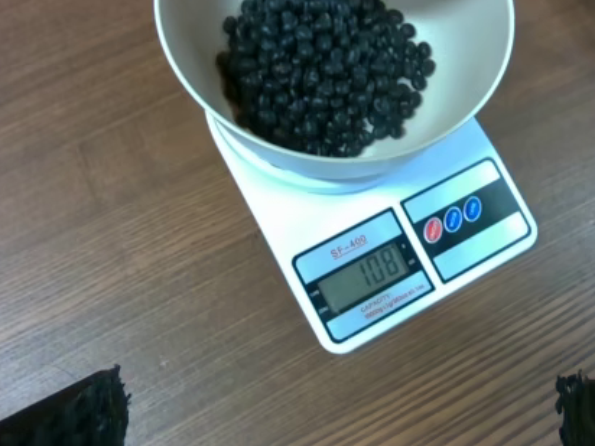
Query: distance camera point [496, 145]
A. 169 mm
B. 51 mm
C. 309 mm
D. 93 mm
Result: C.
Query: Point [78, 243] — depth?
A. 297 mm
B. 639 mm
C. 138 mm
Result: A.
Query: Is point [62, 103] farther from the camera than point [374, 438]?
A. No
B. Yes
Result: B.
Query: the depth at point [218, 153]?
A. 1078 mm
B. 166 mm
C. 578 mm
D. 310 mm
Result: D.
Query: Depth estimate for point [301, 387], please.
A. 176 mm
B. 271 mm
Result: B.
